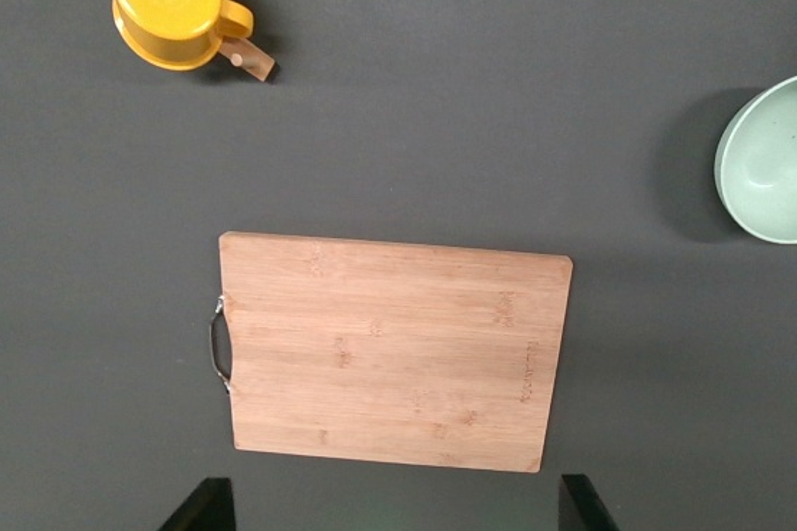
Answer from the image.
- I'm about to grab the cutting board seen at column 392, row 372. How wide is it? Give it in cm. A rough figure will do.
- It measures about 33 cm.
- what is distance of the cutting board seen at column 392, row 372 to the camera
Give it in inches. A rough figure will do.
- Around 22 in.
